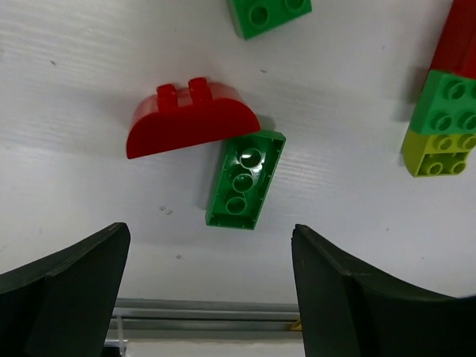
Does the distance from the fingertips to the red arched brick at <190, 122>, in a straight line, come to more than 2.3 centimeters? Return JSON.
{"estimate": true}
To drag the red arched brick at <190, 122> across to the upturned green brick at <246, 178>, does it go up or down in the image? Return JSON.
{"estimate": "down"}
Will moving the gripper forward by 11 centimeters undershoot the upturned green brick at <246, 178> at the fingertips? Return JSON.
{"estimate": false}
